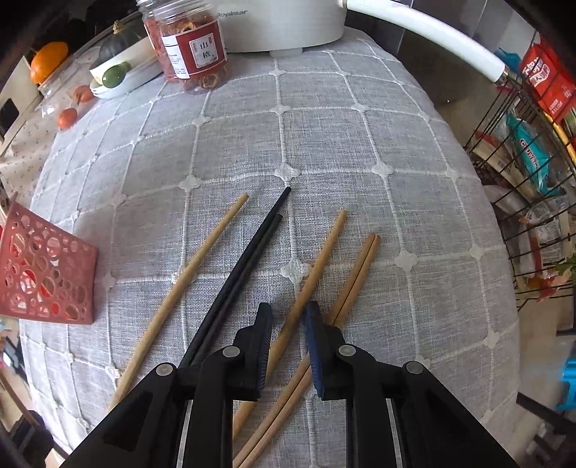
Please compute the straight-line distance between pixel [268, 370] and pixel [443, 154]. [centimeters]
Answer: 21.9 centimeters
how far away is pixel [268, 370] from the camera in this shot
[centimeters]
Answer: 11.4 centimeters
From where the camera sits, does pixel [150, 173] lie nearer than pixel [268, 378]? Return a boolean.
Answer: false
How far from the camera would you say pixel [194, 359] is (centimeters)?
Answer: 11.2 centimeters
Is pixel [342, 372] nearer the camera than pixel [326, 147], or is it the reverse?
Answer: pixel [342, 372]
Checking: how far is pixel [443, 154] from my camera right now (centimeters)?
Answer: 15.0 centimeters
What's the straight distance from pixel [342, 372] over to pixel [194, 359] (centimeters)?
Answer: 8.9 centimeters
